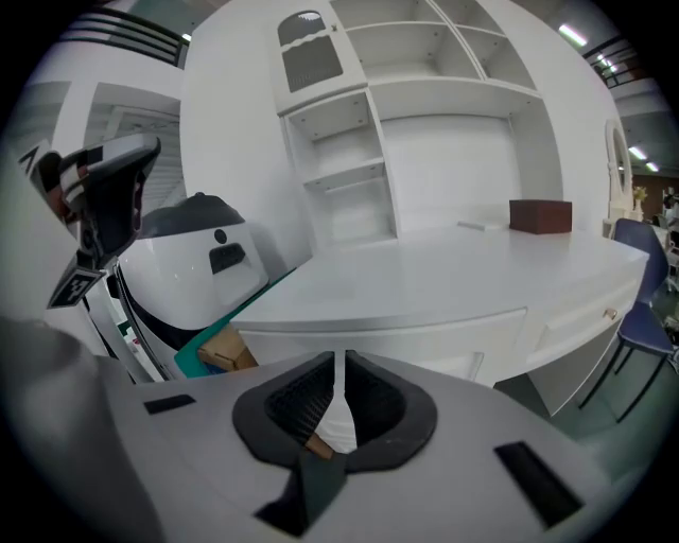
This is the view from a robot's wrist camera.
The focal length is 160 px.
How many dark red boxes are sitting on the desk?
Just one.

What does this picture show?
A wide-angle view over a gripper shows a white desk with built-in shelves, a dark red box on top, a blue chair to the right and a white and grey machine to the left.

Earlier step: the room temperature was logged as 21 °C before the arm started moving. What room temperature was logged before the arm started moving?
The logged room temperature was 21 °C.

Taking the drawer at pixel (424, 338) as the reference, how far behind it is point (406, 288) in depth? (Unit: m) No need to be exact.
0.05

